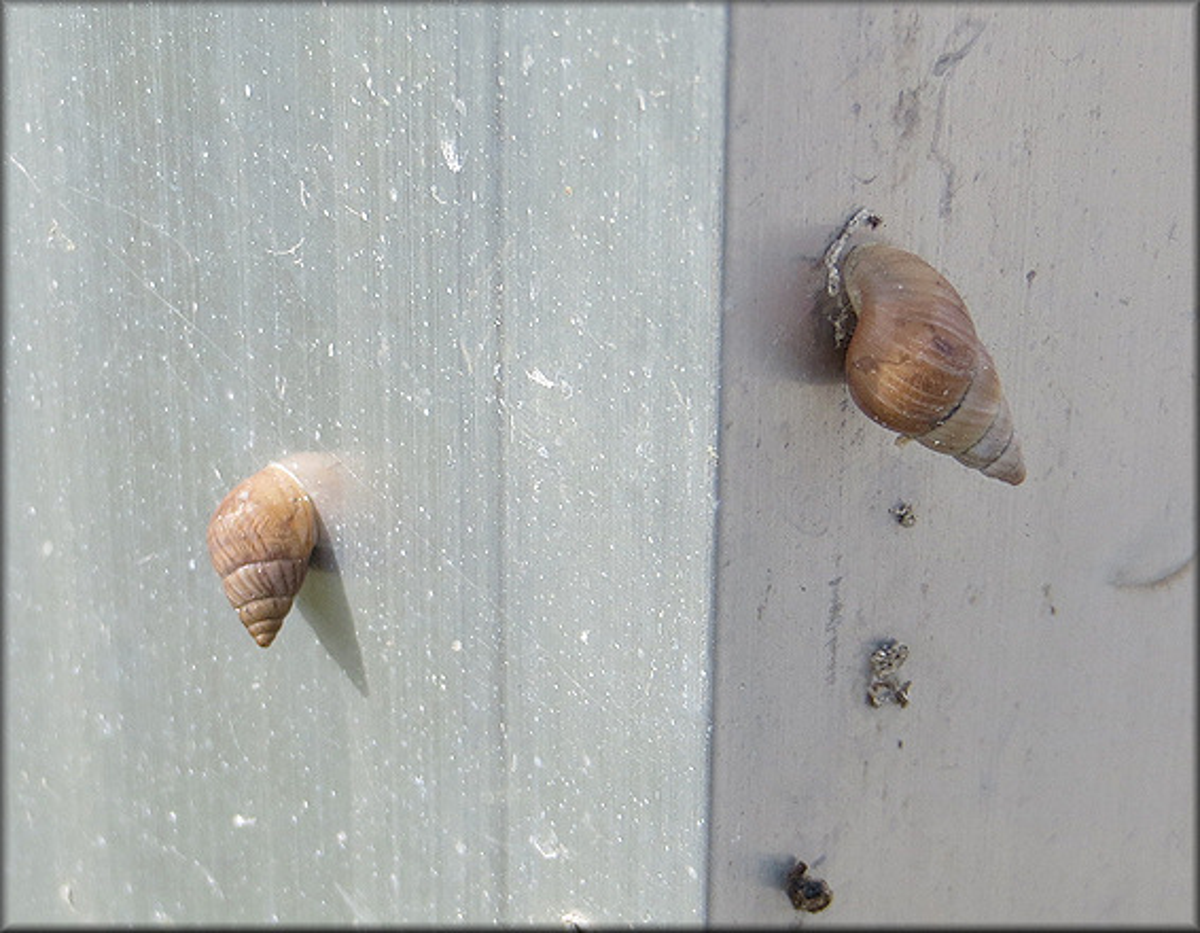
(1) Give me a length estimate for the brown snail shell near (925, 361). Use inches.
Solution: 0.7 inches
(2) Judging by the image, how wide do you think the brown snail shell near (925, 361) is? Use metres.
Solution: 0.009 metres
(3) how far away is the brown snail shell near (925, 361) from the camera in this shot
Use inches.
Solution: 5.2 inches
